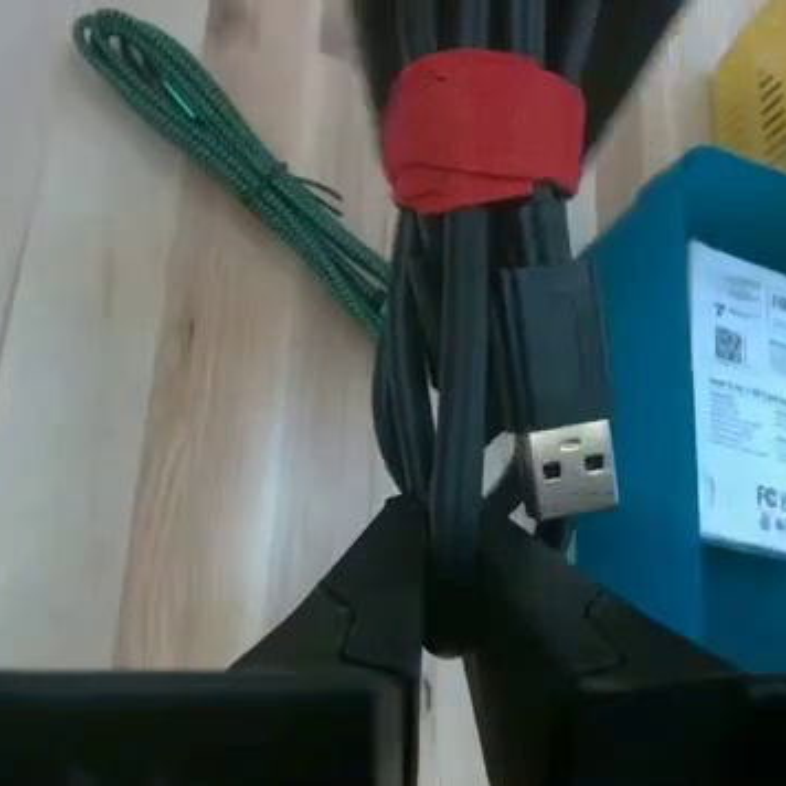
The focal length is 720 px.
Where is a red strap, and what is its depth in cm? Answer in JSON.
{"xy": [482, 135], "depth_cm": 9.3}
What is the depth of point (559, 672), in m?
0.06
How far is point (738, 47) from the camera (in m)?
0.34
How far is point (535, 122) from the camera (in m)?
0.09
